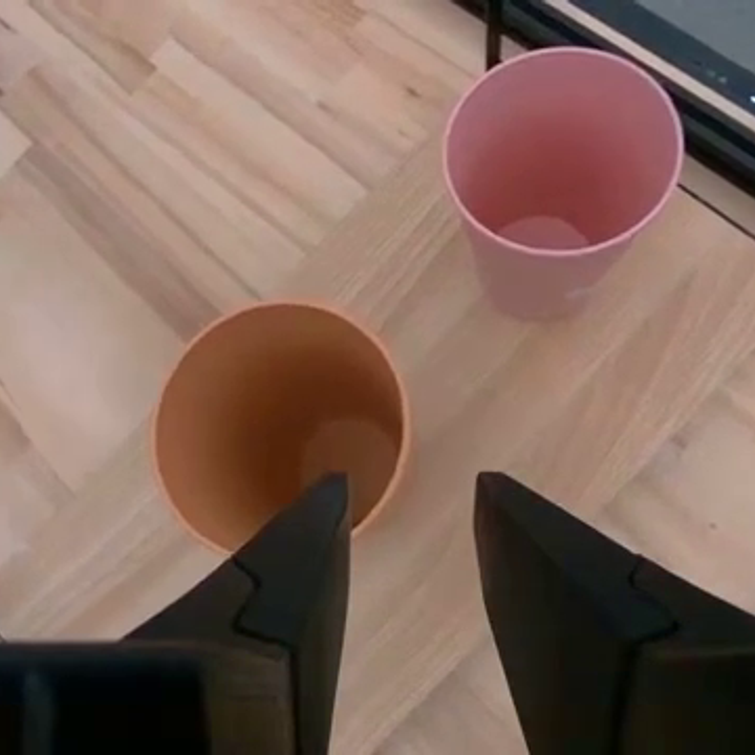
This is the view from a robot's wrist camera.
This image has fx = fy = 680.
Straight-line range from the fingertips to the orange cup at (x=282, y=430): two hundred three millimetres.
